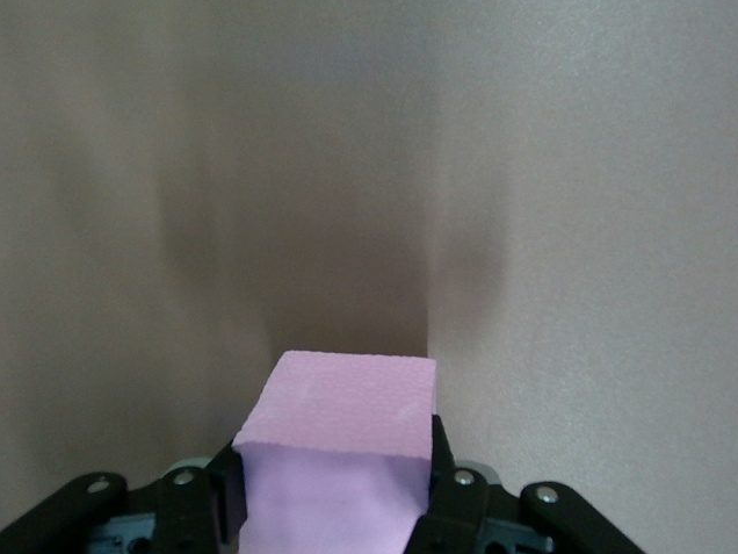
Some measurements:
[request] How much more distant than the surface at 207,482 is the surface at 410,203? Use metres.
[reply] Something like 0.068 meters.
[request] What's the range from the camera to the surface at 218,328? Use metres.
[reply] Looks like 0.204 meters.
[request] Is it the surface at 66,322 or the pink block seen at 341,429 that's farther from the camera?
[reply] Looks like the surface at 66,322.
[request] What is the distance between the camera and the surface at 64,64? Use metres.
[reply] I'd say 0.199 meters.
